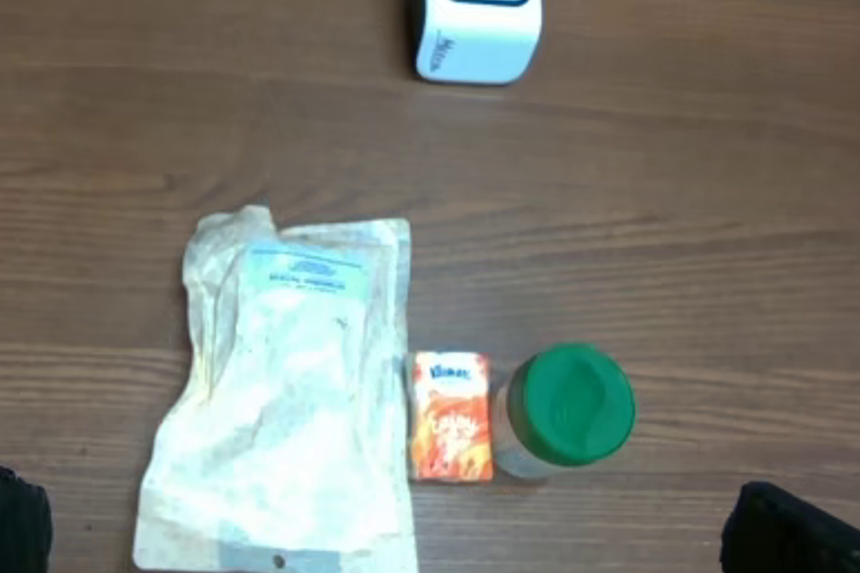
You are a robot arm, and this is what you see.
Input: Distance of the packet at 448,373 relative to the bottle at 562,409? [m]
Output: 0.076 metres or so.
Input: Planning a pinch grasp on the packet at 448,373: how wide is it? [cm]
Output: Probably around 4.7 centimetres.
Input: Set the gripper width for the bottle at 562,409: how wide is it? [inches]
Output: I'd estimate 3.2 inches.
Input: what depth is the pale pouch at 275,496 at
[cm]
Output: I'd say 40.3 centimetres.
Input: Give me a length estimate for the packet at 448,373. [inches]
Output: My estimate is 3.0 inches.
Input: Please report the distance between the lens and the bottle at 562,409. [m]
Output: 0.392 metres.
